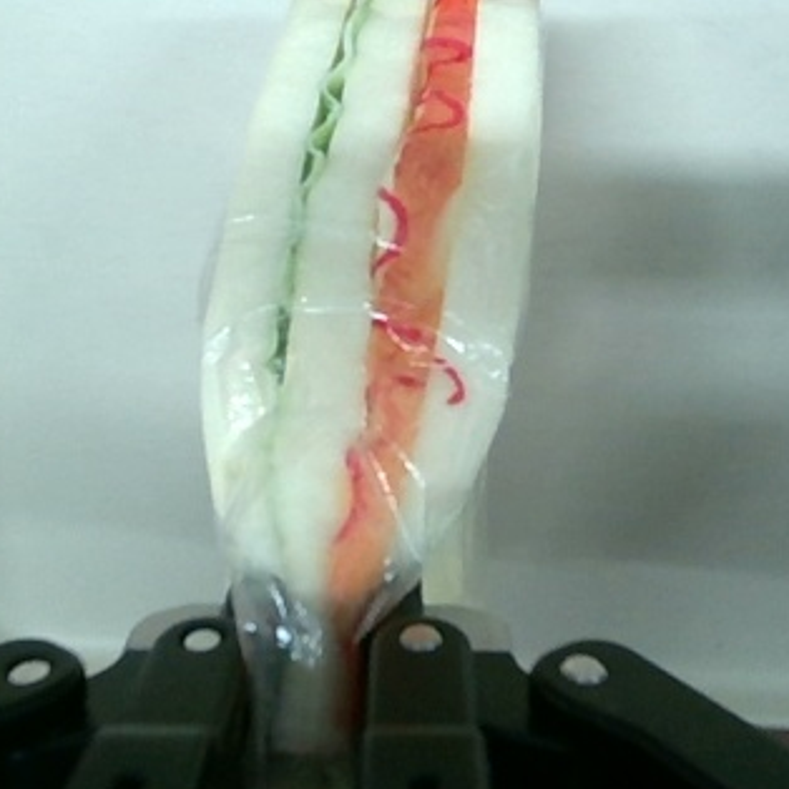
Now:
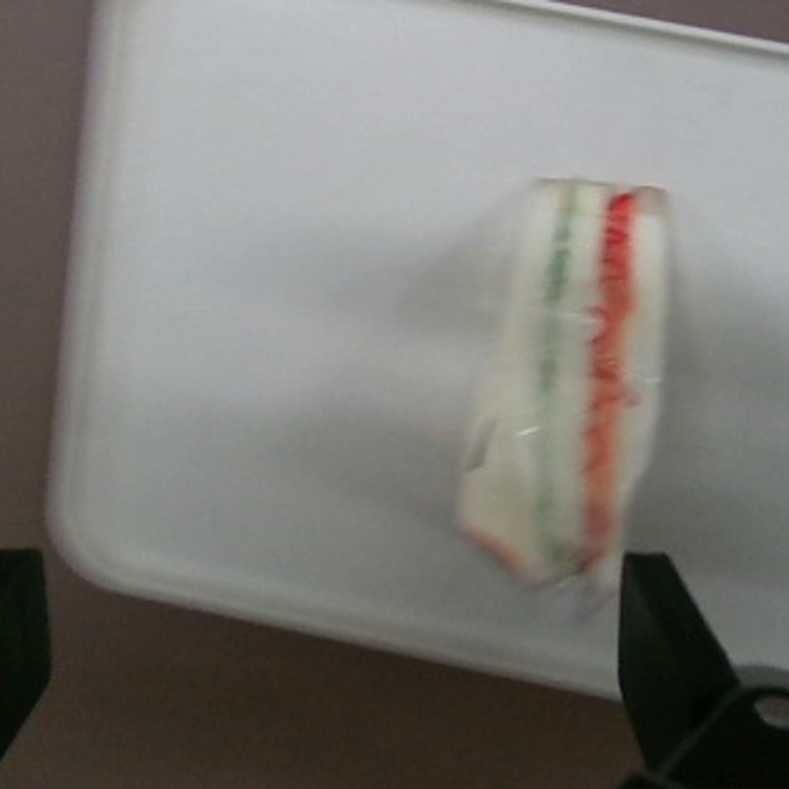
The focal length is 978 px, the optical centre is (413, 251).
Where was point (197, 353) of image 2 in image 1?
[56, 361]
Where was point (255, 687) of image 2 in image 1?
out of view
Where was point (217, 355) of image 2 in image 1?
[83, 360]
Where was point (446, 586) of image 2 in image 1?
hidden
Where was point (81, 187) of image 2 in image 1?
out of view
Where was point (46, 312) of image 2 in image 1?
out of view
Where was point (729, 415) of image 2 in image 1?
out of view
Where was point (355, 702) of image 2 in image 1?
out of view
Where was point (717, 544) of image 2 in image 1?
out of view
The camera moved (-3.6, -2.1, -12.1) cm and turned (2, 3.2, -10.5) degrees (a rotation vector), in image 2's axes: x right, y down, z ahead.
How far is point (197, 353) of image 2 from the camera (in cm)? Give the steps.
Same point in image 1: (56, 361)
Lens distortion: small
Without the rotation = (56, 361) rotated by (-2, -3.2, 10.5) degrees = (-26, 325)
Disparity in x = -26 - 197 = -223 px
Pixels from centre = -26 - 413 = -439 px
Depth = (focal length · move right - pixels from centre · move ahead) / disparity = (978 · (-3.6) - (-439) · (-12.1)) / (-223) = (-3520.8 - 5311.9) / (-223) = -8832.7 / (-223) = 39.6 cm
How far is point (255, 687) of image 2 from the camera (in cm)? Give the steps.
Same point in image 1: out of view, so can't triangulate
Depth by eye ≈ 42.6 cm
